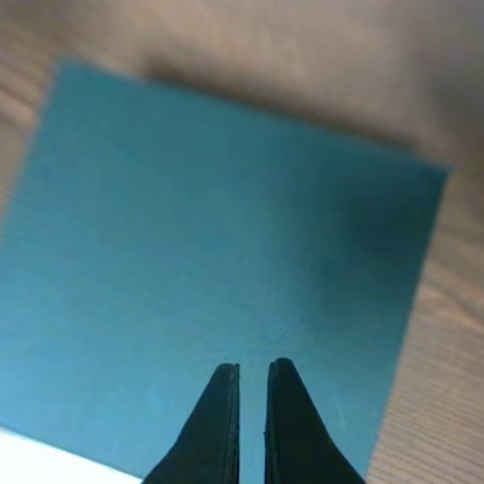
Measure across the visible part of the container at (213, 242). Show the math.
Real size ≈ 19.8 cm
Edges: (1, 236), (400, 351)
Size in pixels = √((400 − 1)² + (351 − 236)²) = 415 px
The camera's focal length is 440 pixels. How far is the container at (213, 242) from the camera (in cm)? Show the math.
Depth = focal length × real size ÷ size in pixels = 440 × 19.8 ÷ 415 = 21.0 cm
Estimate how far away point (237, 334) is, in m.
0.202
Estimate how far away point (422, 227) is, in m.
0.204
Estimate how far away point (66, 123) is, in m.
0.218
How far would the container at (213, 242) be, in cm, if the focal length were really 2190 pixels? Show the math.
Depth = focal length × real size ÷ size in pixels = 2190 × 19.8 ÷ 415 = 104.5 cm
